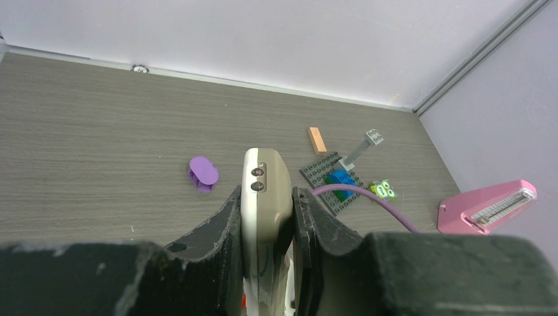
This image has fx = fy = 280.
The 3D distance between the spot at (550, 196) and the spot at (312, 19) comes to 70.8cm.
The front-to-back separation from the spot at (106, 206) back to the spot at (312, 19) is 19.7cm.
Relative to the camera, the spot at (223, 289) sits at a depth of 7.0cm.
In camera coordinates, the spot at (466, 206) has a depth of 67.3cm.
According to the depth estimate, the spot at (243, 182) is 11.8cm from the camera.
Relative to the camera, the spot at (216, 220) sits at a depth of 9.8cm.
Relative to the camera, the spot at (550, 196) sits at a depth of 67.5cm.
